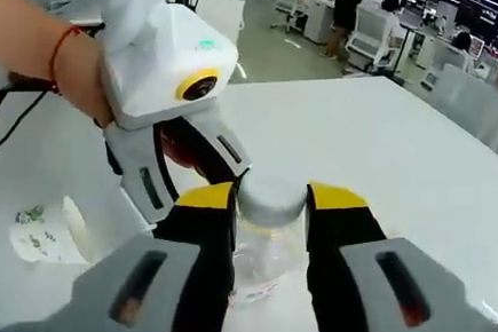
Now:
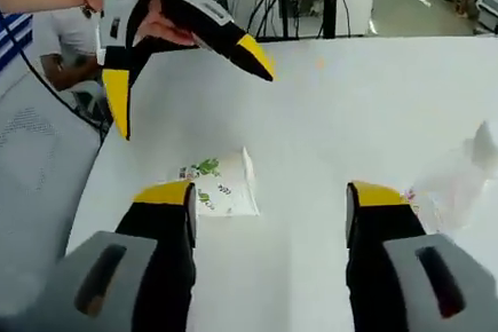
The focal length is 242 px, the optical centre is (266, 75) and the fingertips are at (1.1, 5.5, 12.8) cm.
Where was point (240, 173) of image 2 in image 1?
[63, 222]
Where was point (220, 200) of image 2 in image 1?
[49, 247]
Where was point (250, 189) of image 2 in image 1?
[74, 238]
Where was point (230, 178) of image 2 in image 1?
[54, 226]
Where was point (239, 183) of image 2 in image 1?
[63, 232]
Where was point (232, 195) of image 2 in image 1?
[58, 243]
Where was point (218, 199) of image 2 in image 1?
[48, 246]
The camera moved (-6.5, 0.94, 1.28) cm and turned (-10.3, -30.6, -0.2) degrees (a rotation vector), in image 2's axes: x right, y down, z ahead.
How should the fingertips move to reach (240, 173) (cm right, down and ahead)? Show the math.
In image 1: (63, 222)
Lens distortion: too large to triangulate
Depth ≈ 20.0 cm
Right of the camera ≈ -2.3 cm
Down from the camera ≈ 8.6 cm
From the fingertips = (right, down, depth) - fingertips = (-2.3, 8.6, 20.0) - (1.1, 5.5, 12.8) = (-3.4, 3.1, 7.2) cm
If I closed now, would that point be between the fingertips? no
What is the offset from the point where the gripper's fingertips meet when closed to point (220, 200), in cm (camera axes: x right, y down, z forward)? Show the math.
In image 1: (49, 247)
Lens distortion: too large to triangulate
Depth ≈ 19.3 cm
Right of the camera ≈ -4.2 cm
Down from the camera ≈ 11.2 cm
From the fingertips = (right, down, depth) - fingertips = (-4.2, 11.2, 19.3) - (1.1, 5.5, 12.8) = (-5.3, 5.7, 6.5) cm
If I closed now, would that point be between the fingertips? no
